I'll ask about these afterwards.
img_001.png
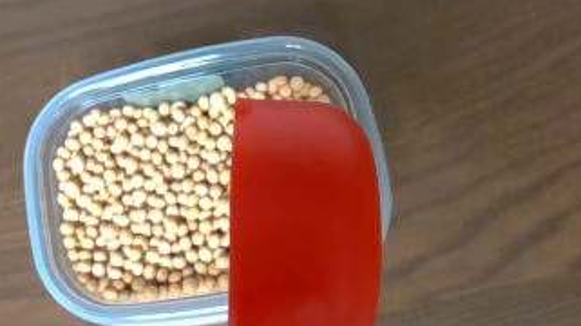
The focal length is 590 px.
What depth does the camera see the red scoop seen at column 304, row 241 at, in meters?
about 0.096 meters
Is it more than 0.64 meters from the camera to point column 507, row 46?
no
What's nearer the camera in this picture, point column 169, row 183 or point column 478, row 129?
point column 169, row 183
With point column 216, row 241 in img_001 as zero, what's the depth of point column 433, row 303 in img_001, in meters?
about 0.041 meters
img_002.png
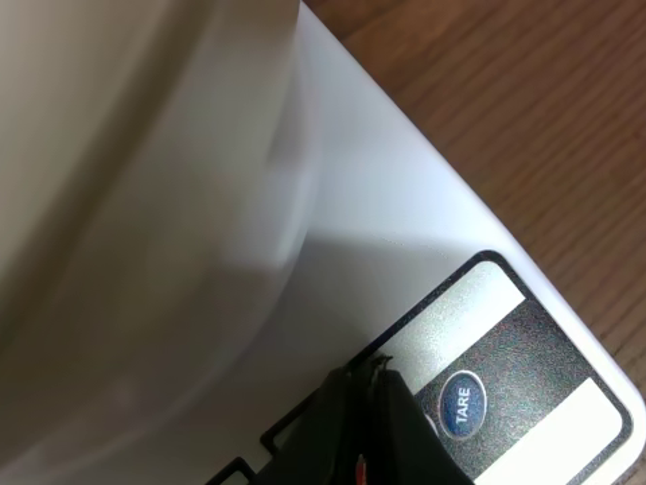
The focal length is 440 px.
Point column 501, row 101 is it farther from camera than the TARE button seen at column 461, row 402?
yes
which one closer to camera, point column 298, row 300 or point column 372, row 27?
point column 298, row 300
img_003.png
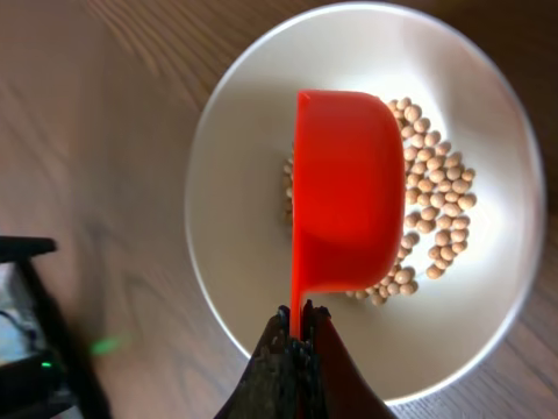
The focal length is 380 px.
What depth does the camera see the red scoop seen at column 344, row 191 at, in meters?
about 0.091 meters
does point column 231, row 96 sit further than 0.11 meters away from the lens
yes
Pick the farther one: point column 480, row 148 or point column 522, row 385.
point column 522, row 385
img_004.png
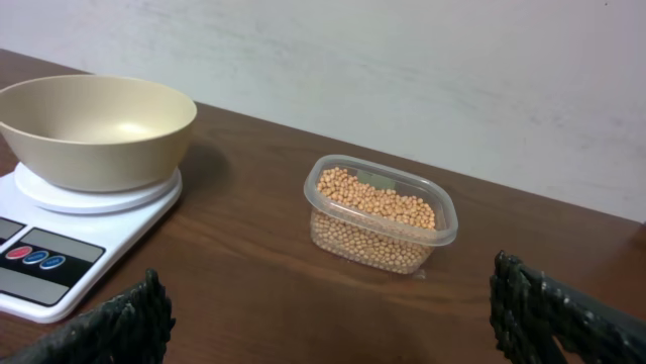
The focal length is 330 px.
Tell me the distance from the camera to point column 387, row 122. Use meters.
about 0.585 meters
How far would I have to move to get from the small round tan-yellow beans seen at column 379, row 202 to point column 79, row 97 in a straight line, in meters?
about 0.350 meters
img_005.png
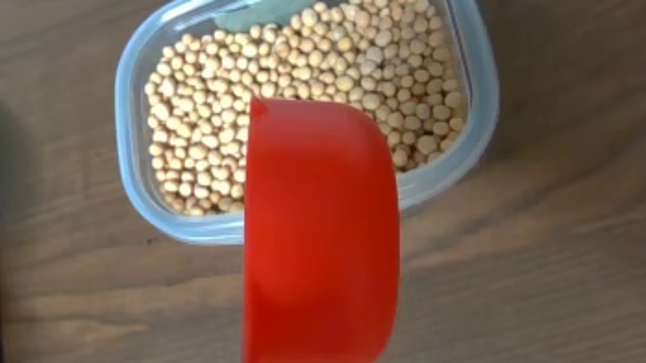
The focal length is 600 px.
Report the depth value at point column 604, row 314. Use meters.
about 0.274 meters
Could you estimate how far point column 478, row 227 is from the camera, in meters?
about 0.295 meters
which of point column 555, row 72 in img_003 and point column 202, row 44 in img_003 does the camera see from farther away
point column 202, row 44 in img_003
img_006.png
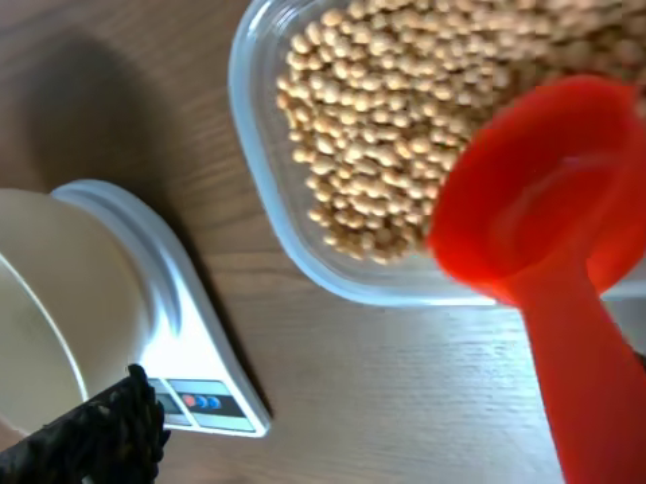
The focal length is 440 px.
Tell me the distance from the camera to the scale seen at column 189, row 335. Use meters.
about 0.314 meters
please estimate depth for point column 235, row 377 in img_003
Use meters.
about 0.337 meters
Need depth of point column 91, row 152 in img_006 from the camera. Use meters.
about 0.323 meters
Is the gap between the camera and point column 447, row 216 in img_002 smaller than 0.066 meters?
no
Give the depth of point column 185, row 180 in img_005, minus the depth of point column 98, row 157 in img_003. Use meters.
-0.200 meters
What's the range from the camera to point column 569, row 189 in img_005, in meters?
about 0.291 meters
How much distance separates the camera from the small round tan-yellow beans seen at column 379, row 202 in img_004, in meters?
about 0.372 meters
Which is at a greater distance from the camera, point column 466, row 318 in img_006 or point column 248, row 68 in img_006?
point column 466, row 318 in img_006
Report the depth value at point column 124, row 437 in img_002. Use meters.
about 0.101 meters
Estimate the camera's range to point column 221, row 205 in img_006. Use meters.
about 0.283 meters
